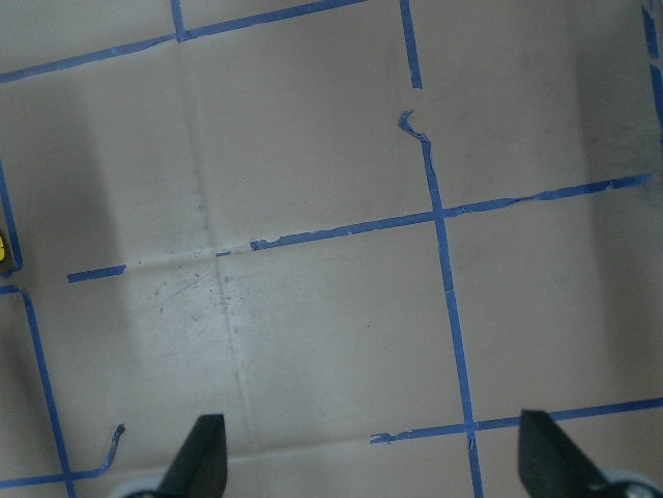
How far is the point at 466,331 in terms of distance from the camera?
1.721ft

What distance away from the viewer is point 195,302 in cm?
54.9

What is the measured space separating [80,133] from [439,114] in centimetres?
40.2

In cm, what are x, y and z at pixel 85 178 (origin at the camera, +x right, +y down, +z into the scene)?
(-28.9, -7.6, 54.7)

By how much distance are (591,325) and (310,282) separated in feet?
1.004

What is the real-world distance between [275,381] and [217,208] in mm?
208

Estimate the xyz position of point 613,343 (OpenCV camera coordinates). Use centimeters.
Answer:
(29.6, 10.5, 51.2)

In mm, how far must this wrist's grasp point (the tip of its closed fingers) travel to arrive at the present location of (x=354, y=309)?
374

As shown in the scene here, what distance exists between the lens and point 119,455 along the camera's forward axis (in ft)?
1.890

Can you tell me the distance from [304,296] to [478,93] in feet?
0.938

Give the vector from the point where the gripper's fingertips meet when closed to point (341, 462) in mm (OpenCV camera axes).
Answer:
(-7, 189, 392)

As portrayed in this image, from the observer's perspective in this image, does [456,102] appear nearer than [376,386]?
Yes

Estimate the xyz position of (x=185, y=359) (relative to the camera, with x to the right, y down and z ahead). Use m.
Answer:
(-0.177, 0.132, 0.557)

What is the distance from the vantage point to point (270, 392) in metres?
0.552

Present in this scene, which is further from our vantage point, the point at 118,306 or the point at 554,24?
the point at 118,306

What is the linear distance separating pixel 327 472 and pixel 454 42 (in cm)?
49.6

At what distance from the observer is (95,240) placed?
553 mm

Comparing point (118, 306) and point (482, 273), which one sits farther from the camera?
point (118, 306)

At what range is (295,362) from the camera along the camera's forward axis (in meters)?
0.545

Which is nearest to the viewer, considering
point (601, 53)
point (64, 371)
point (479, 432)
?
point (601, 53)

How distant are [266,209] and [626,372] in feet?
1.406

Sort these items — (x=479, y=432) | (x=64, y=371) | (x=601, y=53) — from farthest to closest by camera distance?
(x=64, y=371) → (x=479, y=432) → (x=601, y=53)

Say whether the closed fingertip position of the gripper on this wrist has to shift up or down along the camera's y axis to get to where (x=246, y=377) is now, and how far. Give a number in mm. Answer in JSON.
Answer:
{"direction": "down", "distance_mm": 91}

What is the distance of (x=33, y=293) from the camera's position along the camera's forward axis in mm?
566

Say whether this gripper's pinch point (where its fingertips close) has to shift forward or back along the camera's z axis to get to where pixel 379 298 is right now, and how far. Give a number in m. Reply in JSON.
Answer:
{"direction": "forward", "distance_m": 0.370}

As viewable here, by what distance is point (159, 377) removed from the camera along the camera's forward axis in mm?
562

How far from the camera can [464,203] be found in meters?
0.512
